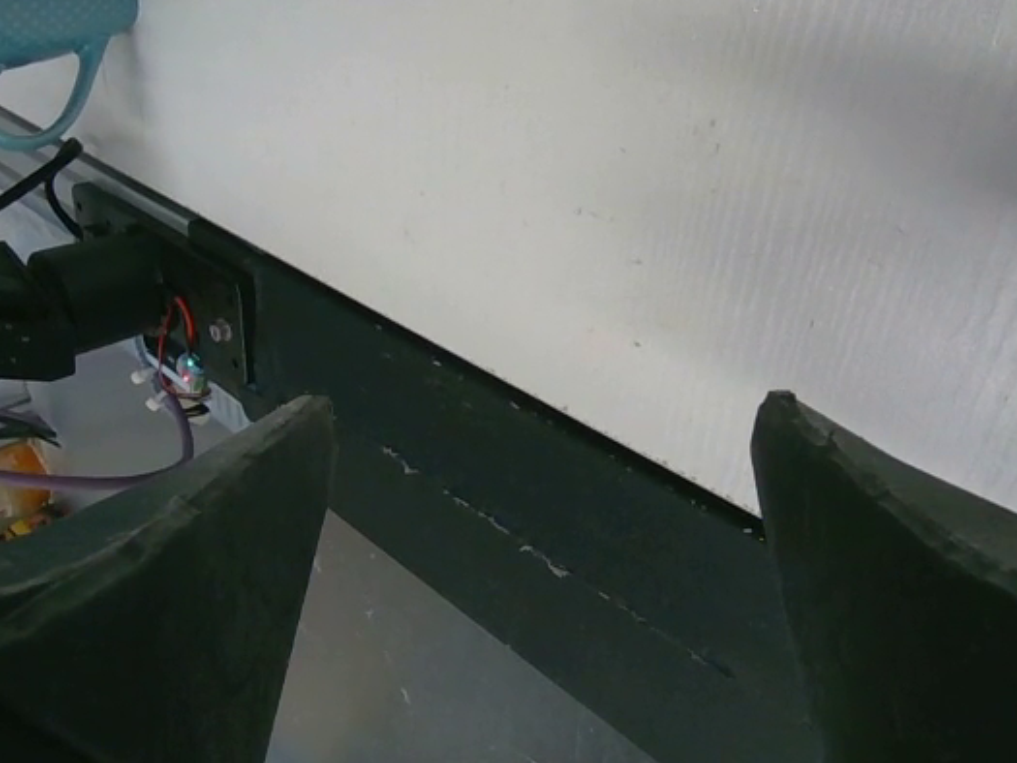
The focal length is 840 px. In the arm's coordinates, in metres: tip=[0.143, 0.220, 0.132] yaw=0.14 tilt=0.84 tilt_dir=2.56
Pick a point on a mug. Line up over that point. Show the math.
Mug: at (33, 14)
Spot straight below the gripper: (821, 254)
Error right in the image ≈ -0.370 m
Error up in the image ≈ 0.060 m
Image right, in the arm's axes = (cos(yaw), sin(yaw)) = (cos(0.14), sin(0.14)) = (0.990, 0.140)
Image up, in the arm's axes = (-sin(yaw), cos(yaw)) = (-0.140, 0.990)
Move = error right × image right + error up × image up = -0.370 × (0.990, 0.140) + 0.060 × (-0.140, 0.990) = (-0.375, 0.008) m
Goal = tip + move = (0.143, 0.220) + (-0.375, 0.008) = (-0.232, 0.228) m
Length of the move = √((-0.375)² + 0.008²) = 0.375 m
Lined up before the move (within 0.02 m)? 0.375 ≥ 0.02, so no
